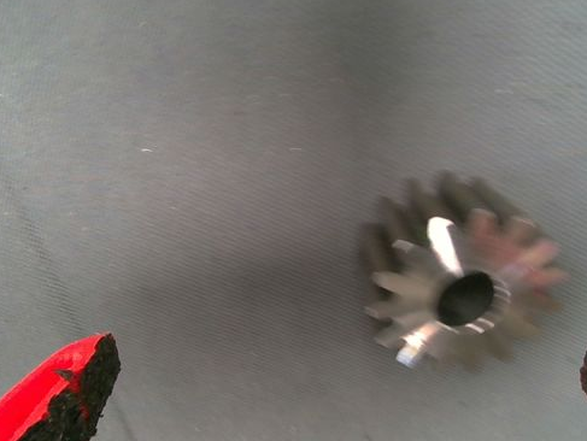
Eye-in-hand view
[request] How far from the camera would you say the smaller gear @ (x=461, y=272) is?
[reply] ~102 mm
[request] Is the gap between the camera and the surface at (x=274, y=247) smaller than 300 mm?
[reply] yes
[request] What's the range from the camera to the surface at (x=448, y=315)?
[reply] ~107 mm
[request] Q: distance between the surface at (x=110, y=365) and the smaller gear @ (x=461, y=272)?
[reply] ~75 mm
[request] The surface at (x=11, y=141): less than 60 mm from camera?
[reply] no
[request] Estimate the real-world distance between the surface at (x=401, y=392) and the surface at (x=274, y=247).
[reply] ~68 mm
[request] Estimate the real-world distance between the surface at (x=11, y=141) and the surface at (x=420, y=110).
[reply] ~96 mm
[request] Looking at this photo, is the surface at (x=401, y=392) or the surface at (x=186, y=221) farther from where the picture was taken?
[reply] the surface at (x=401, y=392)
